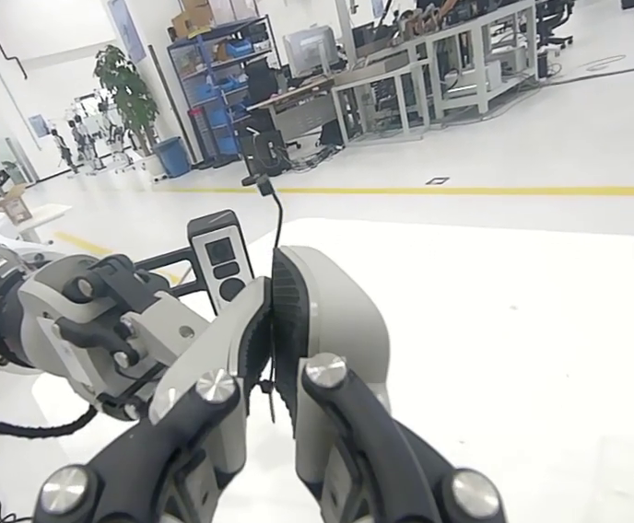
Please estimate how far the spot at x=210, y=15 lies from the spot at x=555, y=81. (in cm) Looks like 342.7 cm.
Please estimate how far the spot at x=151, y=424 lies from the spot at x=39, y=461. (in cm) Looks like 174.6 cm.
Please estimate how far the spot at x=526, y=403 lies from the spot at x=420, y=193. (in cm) Looks like 246.4 cm.
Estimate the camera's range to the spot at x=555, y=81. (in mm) The spot at x=555, y=81 sits about 4046 mm away.
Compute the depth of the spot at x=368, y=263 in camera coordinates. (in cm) Around 62.1 cm.
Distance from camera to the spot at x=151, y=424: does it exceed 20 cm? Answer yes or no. no
